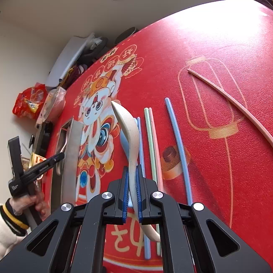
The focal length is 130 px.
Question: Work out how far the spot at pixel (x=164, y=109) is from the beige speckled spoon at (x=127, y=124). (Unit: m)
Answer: roughly 0.101 m

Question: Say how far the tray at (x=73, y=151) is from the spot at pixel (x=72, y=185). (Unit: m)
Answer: roughly 0.085 m

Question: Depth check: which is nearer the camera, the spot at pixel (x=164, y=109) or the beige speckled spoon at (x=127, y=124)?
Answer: the beige speckled spoon at (x=127, y=124)

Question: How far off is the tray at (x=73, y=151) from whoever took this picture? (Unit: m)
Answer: roughly 0.297 m

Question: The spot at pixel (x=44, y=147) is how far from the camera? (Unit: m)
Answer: roughly 0.537 m

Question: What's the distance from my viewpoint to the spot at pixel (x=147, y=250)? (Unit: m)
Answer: roughly 0.124 m

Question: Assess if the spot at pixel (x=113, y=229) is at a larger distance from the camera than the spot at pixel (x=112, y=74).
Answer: no

